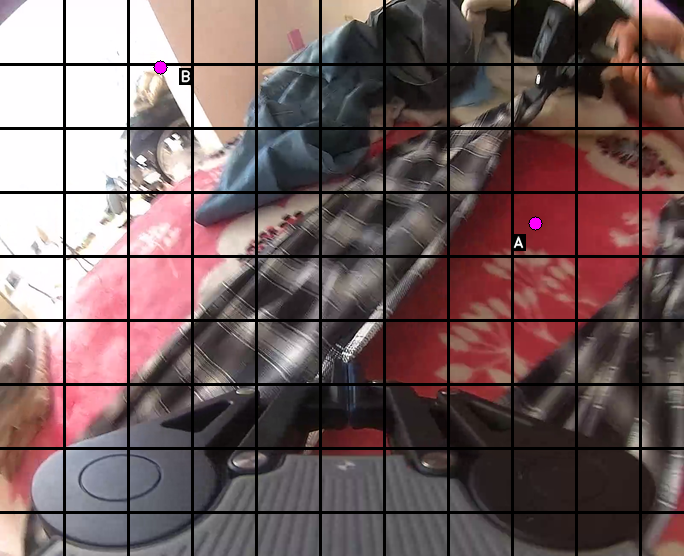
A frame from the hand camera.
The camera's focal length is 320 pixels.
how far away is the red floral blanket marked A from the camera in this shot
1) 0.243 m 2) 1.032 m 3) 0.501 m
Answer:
1
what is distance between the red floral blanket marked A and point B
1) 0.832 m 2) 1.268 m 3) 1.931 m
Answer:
3
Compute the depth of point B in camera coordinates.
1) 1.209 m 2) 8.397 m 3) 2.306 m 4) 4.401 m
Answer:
1
